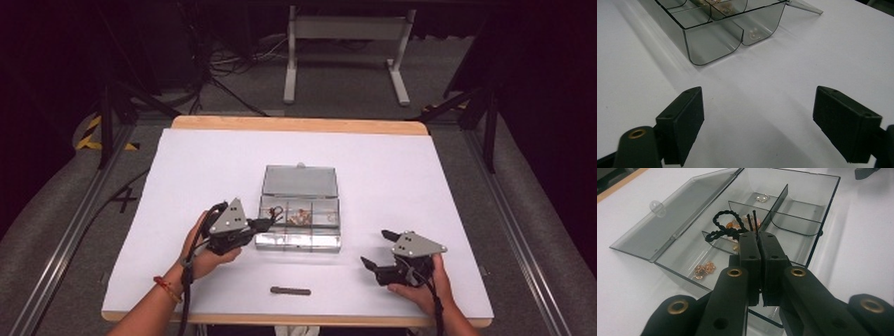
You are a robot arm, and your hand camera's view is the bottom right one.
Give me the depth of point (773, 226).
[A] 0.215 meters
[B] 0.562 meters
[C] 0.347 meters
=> A
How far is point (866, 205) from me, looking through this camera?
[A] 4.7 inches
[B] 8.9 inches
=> B
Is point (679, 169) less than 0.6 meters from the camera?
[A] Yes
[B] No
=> A
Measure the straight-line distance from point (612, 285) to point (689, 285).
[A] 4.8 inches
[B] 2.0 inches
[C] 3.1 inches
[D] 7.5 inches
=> A
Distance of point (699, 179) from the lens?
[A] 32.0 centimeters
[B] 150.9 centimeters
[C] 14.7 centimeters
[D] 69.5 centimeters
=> A
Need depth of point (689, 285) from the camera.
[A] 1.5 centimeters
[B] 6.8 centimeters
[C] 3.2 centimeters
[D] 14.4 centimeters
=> D
